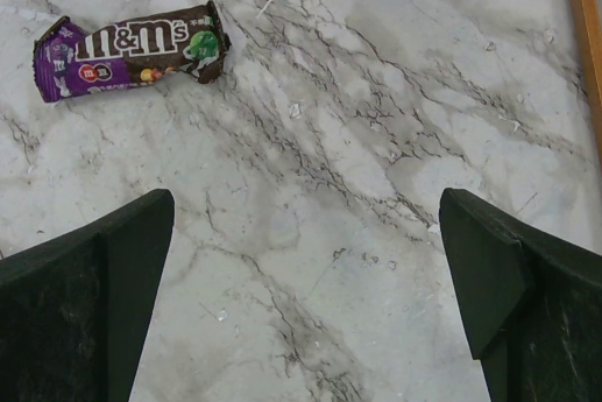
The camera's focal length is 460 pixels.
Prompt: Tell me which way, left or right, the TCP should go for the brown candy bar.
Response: left

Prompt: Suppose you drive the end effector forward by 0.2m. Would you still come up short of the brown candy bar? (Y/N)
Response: N

